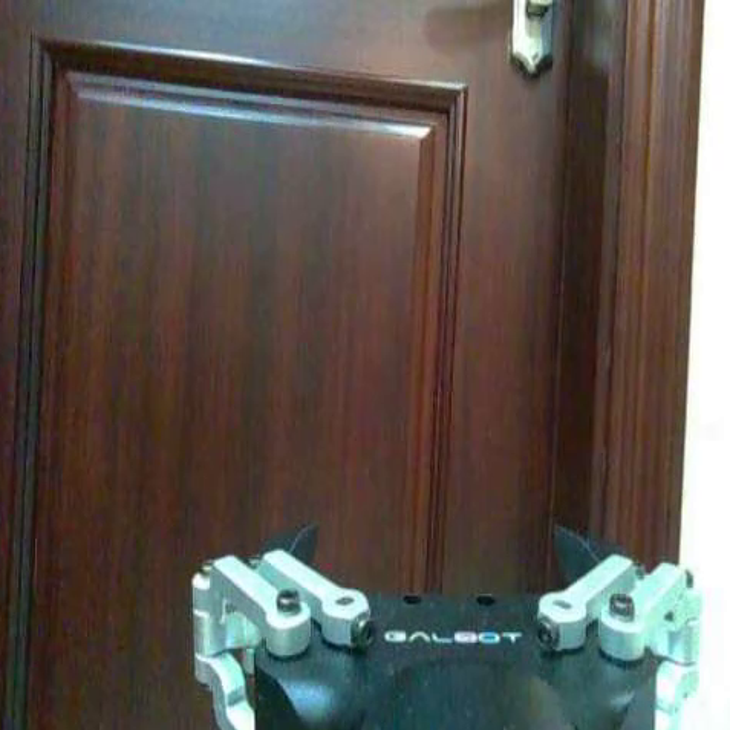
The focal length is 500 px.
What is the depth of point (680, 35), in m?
0.44
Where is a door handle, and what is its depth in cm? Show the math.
Location: (530, 42)
Opposite edges: (511, 37), (551, 38)
Span in pixels = √((551 − 511)² + (38 − 37)²) = 40 px
Real span ≈ 4.3 cm
Depth = focal length × real span ÷ span in pixels = 500 × 4.3 ÷ 40 = 53.8 cm
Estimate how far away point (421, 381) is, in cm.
53.7
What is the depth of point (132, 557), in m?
0.51
